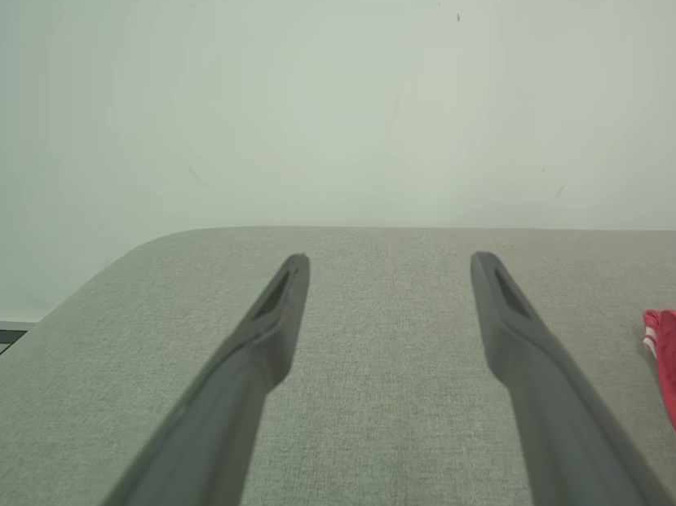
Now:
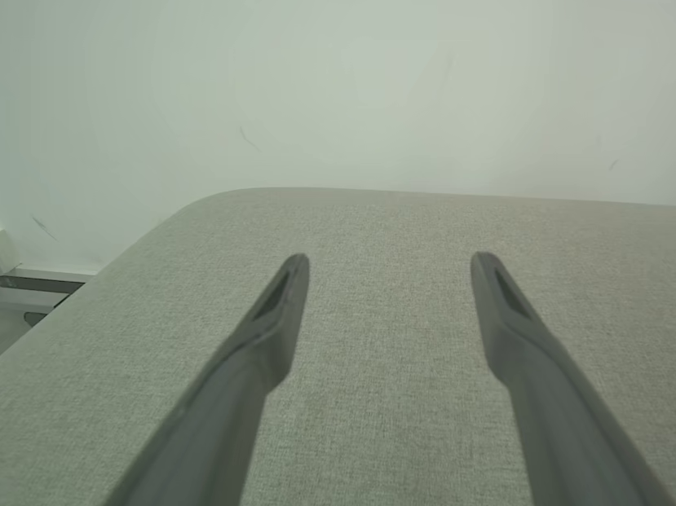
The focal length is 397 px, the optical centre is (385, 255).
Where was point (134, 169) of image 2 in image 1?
[78, 211]
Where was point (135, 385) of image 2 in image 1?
[60, 454]
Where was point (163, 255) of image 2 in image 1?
[100, 307]
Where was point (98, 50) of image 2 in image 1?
[38, 92]
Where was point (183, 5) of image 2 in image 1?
[127, 48]
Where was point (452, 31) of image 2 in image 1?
[396, 71]
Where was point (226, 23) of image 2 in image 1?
[171, 65]
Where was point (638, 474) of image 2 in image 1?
on the gripper
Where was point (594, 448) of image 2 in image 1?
on the gripper
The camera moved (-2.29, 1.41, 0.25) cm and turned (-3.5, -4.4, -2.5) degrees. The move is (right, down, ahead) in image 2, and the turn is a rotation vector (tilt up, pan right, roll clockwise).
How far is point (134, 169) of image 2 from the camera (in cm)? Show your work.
Match in image 1: (78, 211)
Lens distortion: too large to triangulate
Estimated depth ≈ 69.0 cm
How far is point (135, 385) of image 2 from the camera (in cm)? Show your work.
Match in image 1: (60, 454)
Lens distortion: too large to triangulate
Estimated depth ≈ 24.2 cm
